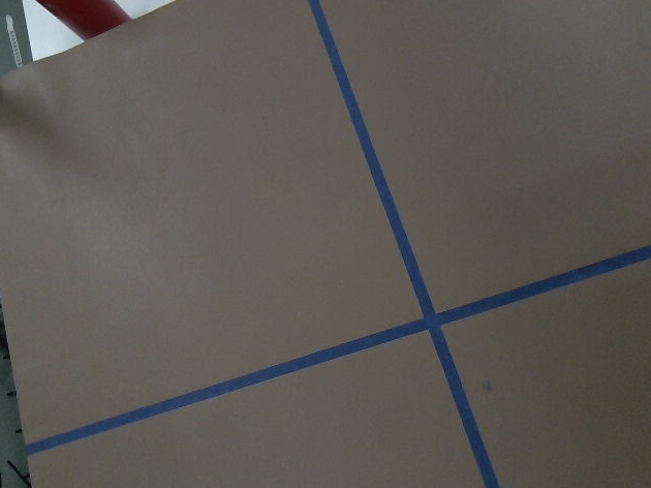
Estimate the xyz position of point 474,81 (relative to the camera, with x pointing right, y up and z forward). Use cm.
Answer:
(13.1, 14.3, 42.4)

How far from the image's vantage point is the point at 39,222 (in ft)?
1.59

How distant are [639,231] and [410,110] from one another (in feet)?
0.69

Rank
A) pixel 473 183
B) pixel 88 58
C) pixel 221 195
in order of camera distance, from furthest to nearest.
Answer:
pixel 88 58, pixel 221 195, pixel 473 183

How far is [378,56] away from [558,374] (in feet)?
1.03

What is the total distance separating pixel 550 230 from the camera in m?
0.39

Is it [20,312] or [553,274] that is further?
[20,312]

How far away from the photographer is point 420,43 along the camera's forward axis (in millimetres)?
440

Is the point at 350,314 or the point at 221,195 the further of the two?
the point at 221,195

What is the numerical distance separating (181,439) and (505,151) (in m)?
0.37

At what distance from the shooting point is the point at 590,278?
37.5 cm

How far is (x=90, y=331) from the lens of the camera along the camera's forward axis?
0.45 metres

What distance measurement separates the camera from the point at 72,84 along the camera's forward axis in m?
0.51

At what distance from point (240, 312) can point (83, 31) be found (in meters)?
0.38

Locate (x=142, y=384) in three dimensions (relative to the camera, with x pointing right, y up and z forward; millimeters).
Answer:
(-165, -126, 433)

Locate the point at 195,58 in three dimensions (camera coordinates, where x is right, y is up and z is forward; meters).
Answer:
(-0.130, 0.186, 0.485)

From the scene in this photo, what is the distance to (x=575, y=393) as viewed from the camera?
0.36m

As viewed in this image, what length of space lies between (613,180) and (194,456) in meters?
0.42

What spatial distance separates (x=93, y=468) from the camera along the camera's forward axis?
0.43 metres

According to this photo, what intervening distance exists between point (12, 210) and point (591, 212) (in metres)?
0.55

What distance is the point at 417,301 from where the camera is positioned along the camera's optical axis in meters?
0.40

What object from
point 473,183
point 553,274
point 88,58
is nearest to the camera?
point 553,274

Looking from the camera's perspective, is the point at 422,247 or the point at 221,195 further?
the point at 221,195
